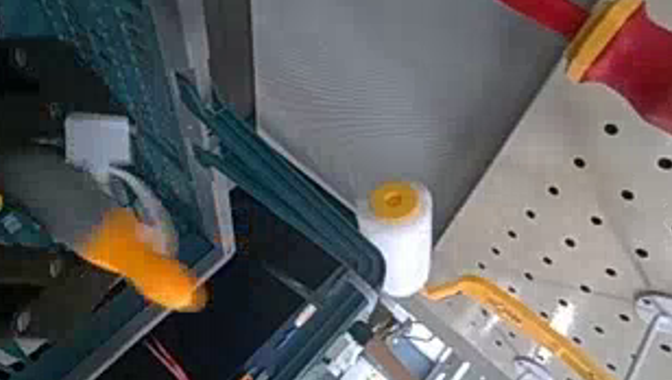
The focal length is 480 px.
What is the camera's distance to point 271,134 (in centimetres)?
56.8

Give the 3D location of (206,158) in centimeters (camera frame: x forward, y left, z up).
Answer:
(23.9, 6.6, 1.6)

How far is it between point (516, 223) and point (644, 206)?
86mm

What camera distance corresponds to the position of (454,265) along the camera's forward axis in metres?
0.408

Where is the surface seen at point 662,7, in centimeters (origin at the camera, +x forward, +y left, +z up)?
(18.9, -13.0, 7.3)

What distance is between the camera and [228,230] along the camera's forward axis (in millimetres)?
329

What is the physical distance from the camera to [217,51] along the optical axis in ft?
1.479

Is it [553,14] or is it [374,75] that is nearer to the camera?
[553,14]

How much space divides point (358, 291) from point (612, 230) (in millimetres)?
169

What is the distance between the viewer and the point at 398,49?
338 millimetres

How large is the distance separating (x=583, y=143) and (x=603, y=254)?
8.1 centimetres

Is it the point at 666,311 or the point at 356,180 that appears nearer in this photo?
the point at 666,311

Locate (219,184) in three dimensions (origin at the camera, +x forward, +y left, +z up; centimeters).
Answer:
(27.7, 6.8, 0.3)

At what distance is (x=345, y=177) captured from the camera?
0.506m

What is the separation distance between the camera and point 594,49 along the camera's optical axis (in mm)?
125

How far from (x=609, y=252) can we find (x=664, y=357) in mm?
89

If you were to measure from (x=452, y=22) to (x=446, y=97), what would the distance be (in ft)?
0.185

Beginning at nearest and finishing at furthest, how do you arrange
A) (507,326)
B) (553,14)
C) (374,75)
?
1. (553,14)
2. (374,75)
3. (507,326)

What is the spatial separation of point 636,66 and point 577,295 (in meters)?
0.244

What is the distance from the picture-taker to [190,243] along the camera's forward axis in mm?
353

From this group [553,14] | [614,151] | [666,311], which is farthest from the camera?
[666,311]

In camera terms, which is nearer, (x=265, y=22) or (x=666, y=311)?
(x=666, y=311)

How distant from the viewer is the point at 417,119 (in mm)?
371
